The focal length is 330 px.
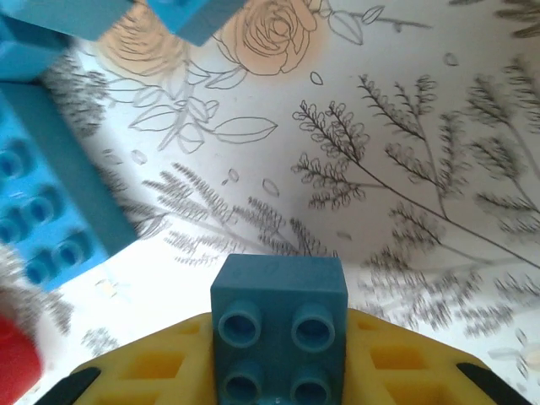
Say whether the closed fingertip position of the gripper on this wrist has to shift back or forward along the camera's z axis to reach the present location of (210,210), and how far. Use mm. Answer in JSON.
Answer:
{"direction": "forward", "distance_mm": 23}

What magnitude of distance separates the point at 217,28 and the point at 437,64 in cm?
6.5

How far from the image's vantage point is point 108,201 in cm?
11.8

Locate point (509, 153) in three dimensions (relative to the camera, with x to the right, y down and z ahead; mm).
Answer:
(70, -14, 96)

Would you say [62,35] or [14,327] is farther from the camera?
[14,327]

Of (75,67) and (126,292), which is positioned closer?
(75,67)

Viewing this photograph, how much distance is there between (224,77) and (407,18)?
5.6cm

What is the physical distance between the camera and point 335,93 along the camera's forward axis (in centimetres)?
9.9

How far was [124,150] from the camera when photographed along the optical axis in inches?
4.55

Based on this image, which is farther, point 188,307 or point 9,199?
point 188,307

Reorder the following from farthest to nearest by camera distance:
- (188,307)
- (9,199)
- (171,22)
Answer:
(188,307)
(9,199)
(171,22)

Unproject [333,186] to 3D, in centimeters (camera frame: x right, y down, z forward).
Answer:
(2.0, -0.5, 10.7)

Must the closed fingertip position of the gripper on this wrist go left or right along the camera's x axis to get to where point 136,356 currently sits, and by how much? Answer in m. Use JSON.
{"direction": "left", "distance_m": 0.029}

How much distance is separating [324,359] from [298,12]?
9.4cm

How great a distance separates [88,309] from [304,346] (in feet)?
0.353

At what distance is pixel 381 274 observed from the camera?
11.2 cm

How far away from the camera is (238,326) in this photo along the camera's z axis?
3.03 inches

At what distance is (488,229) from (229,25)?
4.01 inches

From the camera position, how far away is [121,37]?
0.105m

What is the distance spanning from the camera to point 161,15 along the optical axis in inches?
3.28

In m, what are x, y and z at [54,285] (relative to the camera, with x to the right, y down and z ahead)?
(-0.075, 0.029, 0.112)

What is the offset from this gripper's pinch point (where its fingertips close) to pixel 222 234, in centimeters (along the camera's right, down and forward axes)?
(-1.9, -2.4, 2.5)

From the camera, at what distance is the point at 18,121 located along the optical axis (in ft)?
0.326

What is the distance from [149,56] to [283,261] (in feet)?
0.256

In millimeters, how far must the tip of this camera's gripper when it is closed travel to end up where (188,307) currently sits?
49

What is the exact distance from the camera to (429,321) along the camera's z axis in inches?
4.47

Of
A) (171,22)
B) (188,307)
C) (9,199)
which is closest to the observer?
(171,22)
